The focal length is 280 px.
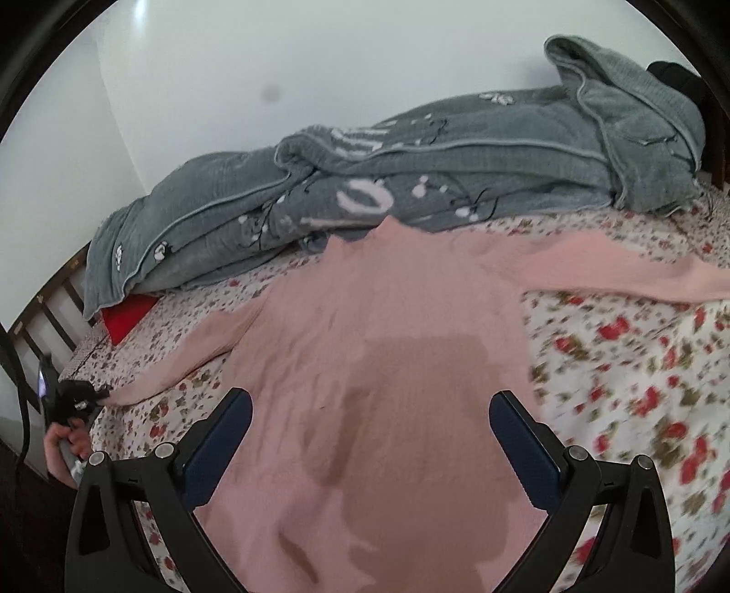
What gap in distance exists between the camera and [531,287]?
0.275 metres

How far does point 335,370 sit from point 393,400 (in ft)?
0.239

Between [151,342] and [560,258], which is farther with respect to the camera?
[151,342]

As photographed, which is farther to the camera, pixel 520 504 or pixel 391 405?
pixel 391 405

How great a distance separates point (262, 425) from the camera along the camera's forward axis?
24.0cm

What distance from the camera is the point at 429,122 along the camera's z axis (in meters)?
0.480

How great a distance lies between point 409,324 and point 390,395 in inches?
3.77

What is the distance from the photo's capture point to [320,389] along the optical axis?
256 mm

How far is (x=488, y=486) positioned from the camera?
0.465 feet

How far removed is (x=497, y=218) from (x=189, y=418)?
0.544m

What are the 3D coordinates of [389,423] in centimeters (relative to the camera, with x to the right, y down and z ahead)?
(1.5, 8.8, 20.7)

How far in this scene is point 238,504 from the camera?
0.175 meters

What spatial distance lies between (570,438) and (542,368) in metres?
0.067

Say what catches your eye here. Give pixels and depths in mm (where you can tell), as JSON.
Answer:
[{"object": "floral bedsheet", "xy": [639, 388]}, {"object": "rumpled grey blanket", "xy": [411, 174], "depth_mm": 430}, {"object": "pink knit sweater", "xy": [388, 365], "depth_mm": 258}]

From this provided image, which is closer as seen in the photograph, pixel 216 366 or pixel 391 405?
pixel 391 405

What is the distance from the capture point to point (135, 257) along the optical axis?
55.3 cm

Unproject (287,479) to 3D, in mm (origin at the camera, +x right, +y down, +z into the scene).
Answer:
(-66, 134, 188)

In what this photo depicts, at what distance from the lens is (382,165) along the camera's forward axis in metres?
0.440
